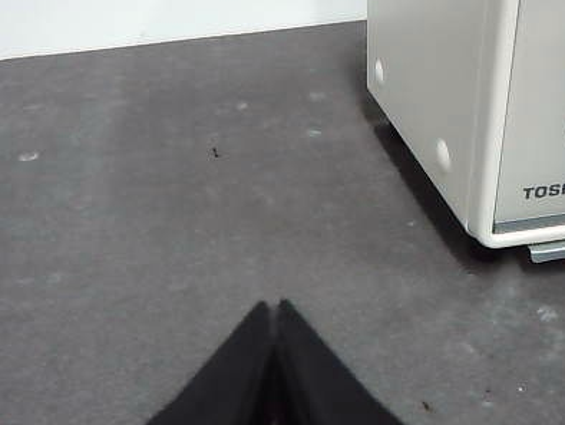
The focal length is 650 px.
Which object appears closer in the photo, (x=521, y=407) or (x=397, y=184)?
(x=521, y=407)

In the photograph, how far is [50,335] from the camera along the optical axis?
1.082 ft

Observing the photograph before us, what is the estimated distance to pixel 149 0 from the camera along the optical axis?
2.273 feet

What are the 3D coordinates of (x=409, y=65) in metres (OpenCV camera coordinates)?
(0.075, -0.087, 0.381)

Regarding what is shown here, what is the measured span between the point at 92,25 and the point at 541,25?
551 mm

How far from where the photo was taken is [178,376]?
30.2 cm

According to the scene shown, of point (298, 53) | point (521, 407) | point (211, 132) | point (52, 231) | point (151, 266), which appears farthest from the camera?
point (298, 53)

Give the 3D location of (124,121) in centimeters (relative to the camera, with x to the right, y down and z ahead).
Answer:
(-13.4, -7.7, 54.3)

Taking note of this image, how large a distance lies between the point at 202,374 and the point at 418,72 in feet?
0.996

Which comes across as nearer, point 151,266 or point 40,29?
point 151,266

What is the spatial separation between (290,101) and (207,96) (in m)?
0.077

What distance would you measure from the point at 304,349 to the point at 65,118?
0.503 meters

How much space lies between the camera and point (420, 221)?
391 mm

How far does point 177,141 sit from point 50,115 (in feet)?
0.445

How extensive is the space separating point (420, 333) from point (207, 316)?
0.105 meters

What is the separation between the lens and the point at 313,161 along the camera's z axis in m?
0.464

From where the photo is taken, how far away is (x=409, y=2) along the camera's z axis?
363 millimetres

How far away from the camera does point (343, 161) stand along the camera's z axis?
18.14 inches

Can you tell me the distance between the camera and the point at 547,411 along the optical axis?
0.275 metres

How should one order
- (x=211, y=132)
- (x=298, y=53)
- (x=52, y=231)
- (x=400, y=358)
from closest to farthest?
(x=400, y=358) < (x=52, y=231) < (x=211, y=132) < (x=298, y=53)

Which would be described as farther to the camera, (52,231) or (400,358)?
(52,231)

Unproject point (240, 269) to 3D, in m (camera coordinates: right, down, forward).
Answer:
(-0.023, 0.031, 0.364)

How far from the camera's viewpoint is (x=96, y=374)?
0.306m
